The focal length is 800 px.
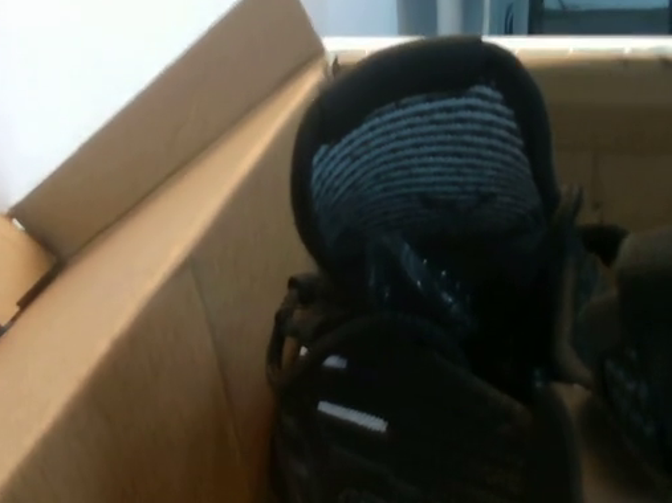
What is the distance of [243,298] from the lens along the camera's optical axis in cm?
23.5

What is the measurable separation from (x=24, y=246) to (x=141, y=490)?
21.2 cm

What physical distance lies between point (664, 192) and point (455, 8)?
3.233ft

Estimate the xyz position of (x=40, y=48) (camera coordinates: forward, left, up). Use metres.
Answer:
(0.406, 0.150, 0.103)

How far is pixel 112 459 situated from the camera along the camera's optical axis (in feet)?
0.580

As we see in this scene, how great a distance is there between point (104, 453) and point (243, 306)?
7.2 cm

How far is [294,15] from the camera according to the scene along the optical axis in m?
0.305

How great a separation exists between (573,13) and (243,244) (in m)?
2.833

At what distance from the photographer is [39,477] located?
0.153m

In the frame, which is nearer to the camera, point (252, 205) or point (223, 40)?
point (252, 205)

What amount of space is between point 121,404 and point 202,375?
0.037 meters

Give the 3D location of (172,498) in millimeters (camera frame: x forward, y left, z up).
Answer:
(201, 41, -63)

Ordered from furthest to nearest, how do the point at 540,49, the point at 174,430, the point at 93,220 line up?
the point at 93,220
the point at 540,49
the point at 174,430

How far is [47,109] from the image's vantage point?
413mm

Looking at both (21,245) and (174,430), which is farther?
(21,245)

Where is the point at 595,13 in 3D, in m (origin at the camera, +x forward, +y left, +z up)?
(2.806, -0.884, 0.812)

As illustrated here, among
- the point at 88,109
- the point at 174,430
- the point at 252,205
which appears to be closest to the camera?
the point at 174,430

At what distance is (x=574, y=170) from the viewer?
0.301m

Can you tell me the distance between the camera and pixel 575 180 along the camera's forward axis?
30.3cm

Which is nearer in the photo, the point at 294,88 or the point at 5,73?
the point at 294,88

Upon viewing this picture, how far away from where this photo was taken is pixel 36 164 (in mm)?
404

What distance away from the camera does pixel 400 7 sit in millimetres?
1124

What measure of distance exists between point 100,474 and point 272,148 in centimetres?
12.2
